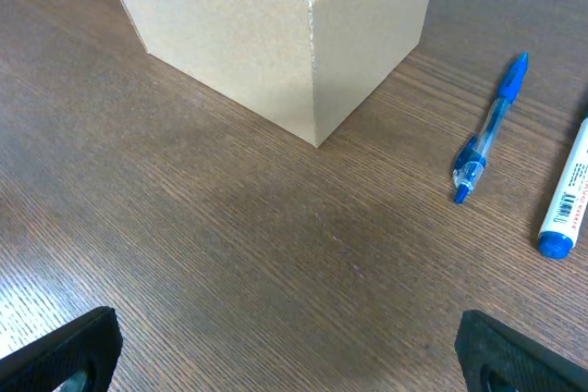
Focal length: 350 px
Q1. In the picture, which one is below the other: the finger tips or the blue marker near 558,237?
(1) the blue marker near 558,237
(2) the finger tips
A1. (2)

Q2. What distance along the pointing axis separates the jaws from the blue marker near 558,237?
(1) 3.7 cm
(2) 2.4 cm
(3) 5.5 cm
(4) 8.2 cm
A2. (4)

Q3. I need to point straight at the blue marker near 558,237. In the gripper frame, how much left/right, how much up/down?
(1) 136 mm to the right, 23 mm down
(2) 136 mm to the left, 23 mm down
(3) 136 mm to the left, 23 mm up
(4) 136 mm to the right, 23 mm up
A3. (1)

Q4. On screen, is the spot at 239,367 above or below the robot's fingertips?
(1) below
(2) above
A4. (1)

